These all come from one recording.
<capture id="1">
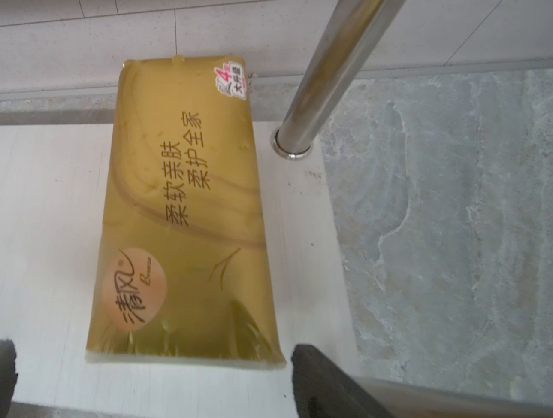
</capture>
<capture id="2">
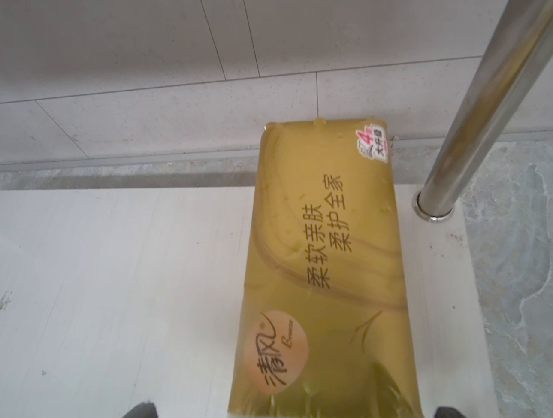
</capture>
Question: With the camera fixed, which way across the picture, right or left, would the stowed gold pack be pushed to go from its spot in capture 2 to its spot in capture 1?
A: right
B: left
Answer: B: left

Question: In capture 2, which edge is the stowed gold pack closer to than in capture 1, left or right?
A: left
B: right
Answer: B: right

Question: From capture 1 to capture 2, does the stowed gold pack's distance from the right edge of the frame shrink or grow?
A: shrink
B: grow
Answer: A: shrink

